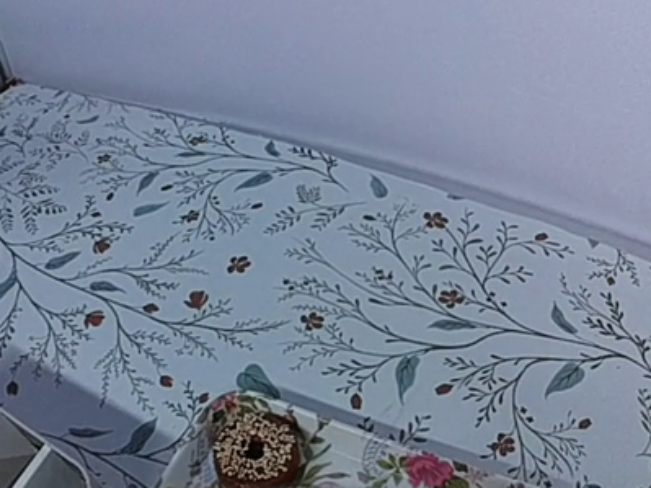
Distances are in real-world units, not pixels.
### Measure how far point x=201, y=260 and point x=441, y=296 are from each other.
~6.6 inches

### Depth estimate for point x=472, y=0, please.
~13.9 inches

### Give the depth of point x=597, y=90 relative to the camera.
~13.6 inches

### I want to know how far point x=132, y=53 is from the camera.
~21.7 inches

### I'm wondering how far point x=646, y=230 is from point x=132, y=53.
~20.6 inches

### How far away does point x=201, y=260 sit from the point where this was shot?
~15.3 inches

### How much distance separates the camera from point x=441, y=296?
~13.9 inches

